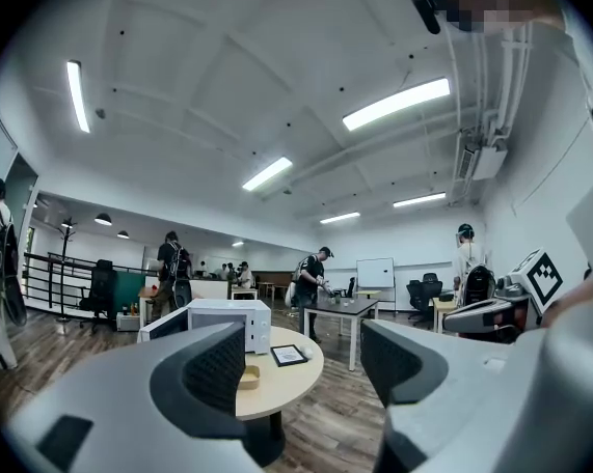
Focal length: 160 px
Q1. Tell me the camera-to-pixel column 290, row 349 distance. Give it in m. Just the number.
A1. 0.8

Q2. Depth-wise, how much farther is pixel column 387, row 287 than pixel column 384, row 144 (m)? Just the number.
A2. 1.8

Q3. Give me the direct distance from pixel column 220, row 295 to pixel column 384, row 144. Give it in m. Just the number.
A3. 4.6

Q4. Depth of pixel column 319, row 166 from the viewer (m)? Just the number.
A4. 3.3

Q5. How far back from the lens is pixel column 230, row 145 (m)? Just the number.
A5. 3.0

